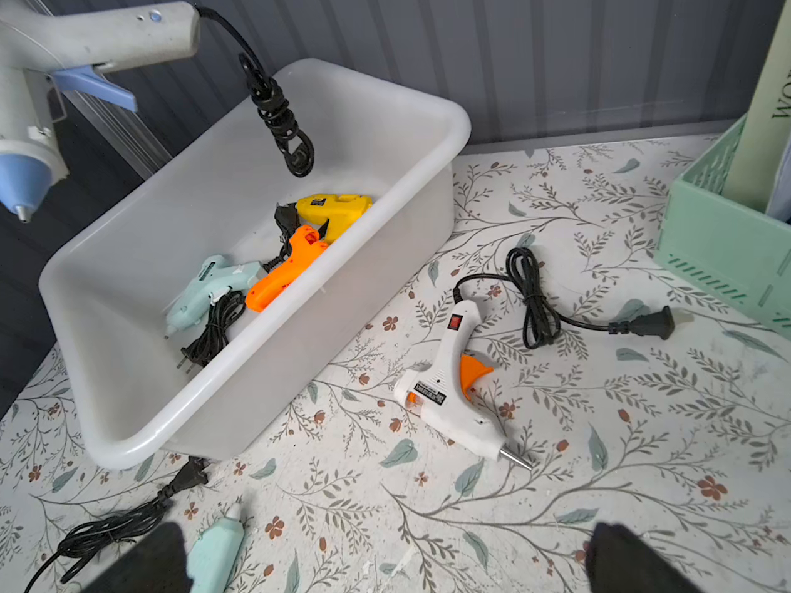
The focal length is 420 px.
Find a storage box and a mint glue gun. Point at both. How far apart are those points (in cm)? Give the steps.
Storage box: at (390, 134), depth ≈ 46.7 cm
Mint glue gun: at (219, 277), depth ≈ 52.2 cm
Gap across the image ≈ 25.7 cm
Depth gap = 52.2 - 46.7 = 5.5 cm
Total distance = sqrt(gap across the image^2 + depth gap^2) = sqrt(25.7^2 + 5.5^2) = 26.3 cm
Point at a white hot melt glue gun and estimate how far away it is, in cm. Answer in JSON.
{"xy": [432, 389], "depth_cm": 35.9}
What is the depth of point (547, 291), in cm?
39.8
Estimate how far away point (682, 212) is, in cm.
32.0
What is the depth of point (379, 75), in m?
0.552
